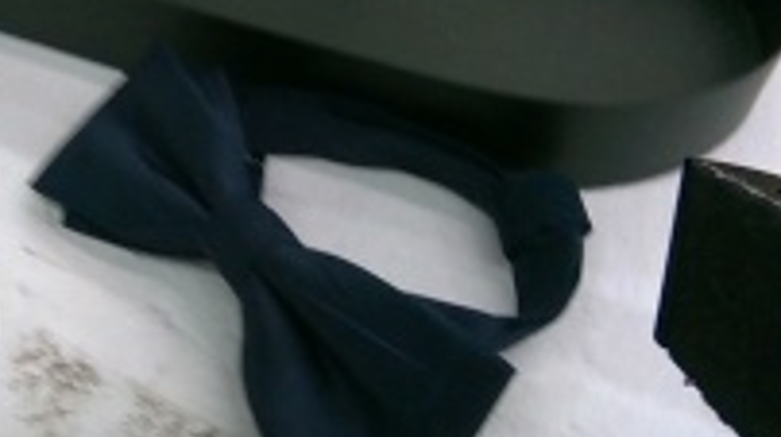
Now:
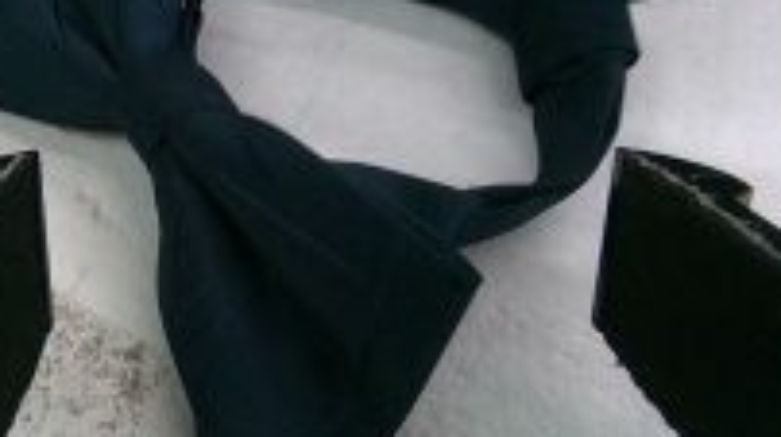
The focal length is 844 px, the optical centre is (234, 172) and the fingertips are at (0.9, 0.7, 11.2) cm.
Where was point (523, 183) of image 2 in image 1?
[513, 316]
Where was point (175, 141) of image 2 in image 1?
[265, 268]
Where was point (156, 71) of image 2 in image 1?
[242, 213]
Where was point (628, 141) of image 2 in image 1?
[579, 293]
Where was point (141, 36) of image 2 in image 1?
[228, 185]
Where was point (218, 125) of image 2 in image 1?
[301, 258]
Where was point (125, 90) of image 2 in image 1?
[217, 226]
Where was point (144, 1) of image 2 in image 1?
[229, 158]
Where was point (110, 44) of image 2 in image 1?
[201, 189]
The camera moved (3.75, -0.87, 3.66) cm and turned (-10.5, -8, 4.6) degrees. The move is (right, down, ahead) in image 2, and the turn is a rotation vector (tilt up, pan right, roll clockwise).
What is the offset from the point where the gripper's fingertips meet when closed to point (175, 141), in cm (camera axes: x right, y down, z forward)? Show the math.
Match in image 1: (265, 268)
Lens distortion: small
Without the rotation = (265, 268) rotated by (10.5, 8, -4.6) degrees = (386, 105)
Shift in x = 386 - 175 = 211 px
Pixels from centre = 386 - 234 = 152 px
Depth = (focal length * move right - pixels from centre * move ahead) / shift = (844 * 3.75 - 152 * 3.66) / 211 = (3165 - 556.32) / 211 = 2608.68 / 211 = 12.4 cm
Right of the camera = (x - centre x) * depth / focal length = (175 - 234) * 12.4 / 844 = -0.9 cm
Down from the camera = (y - centre y) * depth / focal length = (141 - 172) * 12.4 / 844 = -0.5 cm
Offset = (right, down, depth) - fingertips = (-0.9, -0.5, 12.4) - (0.9, 0.7, 11.2) = (-1.8, -1.2, 1.2) cm
Is that point where the fingertips would close? maybe
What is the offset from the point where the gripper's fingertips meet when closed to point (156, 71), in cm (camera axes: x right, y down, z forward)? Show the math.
Match in image 1: (242, 213)
Lens distortion: small
Without the rotation = (242, 213) rotated by (10.5, 8, -4.6) degrees = (359, 51)
Shift in x = 359 - 156 = 203 px
Pixels from centre = 359 - 234 = 125 px
Depth = (focal length * move right - pixels from centre * move ahead) / shift = (844 * 3.75 - 125 * 3.66) / 203 = (3165 - 457.5) / 203 = 2707.5 / 203 = 13.3 cm
Right of the camera = (x - centre x) * depth / focal length = (156 - 234) * 13.3 / 844 = -1.2 cm
Down from the camera = (y - centre y) * depth / focal length = (71 - 172) * 13.3 / 844 = -1.6 cm
Offset = (right, down, depth) - fingertips = (-1.2, -1.6, 13.3) - (0.9, 0.7, 11.2) = (-2.1, -2.3, 2.1) cm
Is that point where the fingertips would close? no
